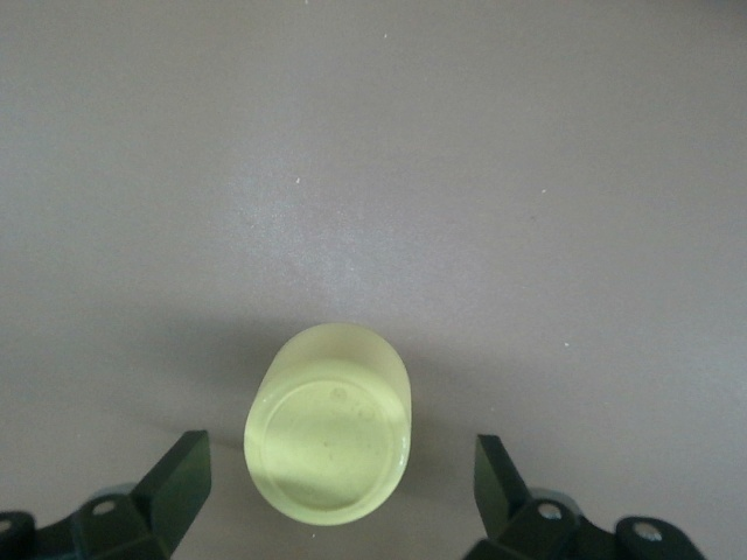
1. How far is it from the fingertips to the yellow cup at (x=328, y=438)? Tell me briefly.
Around 18 mm, I'd say.
